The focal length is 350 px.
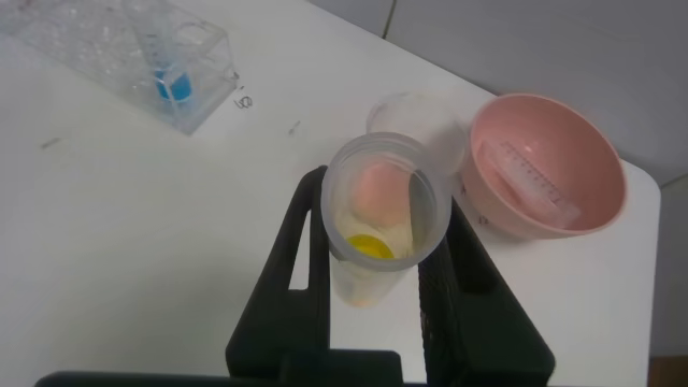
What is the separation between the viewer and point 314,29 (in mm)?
450

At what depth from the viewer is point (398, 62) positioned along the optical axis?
445mm

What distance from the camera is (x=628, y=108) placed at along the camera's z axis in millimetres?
382

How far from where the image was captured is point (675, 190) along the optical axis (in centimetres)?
43.3

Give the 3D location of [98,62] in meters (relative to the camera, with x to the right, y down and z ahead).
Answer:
(-0.264, -0.146, 0.375)

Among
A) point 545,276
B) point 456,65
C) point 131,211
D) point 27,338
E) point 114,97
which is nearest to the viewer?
point 27,338

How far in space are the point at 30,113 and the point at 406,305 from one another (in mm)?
409

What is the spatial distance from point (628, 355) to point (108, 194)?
0.498m

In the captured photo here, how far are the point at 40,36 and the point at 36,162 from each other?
0.170 metres

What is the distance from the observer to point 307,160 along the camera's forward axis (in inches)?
14.20

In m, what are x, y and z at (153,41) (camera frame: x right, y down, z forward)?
(-0.151, -0.125, 0.277)

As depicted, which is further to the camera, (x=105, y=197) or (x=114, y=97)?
(x=114, y=97)

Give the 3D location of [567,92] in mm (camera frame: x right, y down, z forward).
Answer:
(261, -121, 401)

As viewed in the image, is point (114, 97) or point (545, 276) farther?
point (114, 97)

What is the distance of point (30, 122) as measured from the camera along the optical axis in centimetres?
33.8

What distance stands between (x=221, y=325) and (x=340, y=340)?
0.097 metres

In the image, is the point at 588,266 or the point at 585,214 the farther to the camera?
the point at 588,266

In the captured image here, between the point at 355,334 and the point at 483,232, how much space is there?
0.165m

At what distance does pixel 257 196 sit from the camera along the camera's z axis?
13.19 inches

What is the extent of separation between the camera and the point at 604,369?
0.308 m

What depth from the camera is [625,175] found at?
31.4 centimetres

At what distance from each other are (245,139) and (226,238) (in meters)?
0.108

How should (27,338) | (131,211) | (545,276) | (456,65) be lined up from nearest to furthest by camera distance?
(27,338)
(131,211)
(545,276)
(456,65)
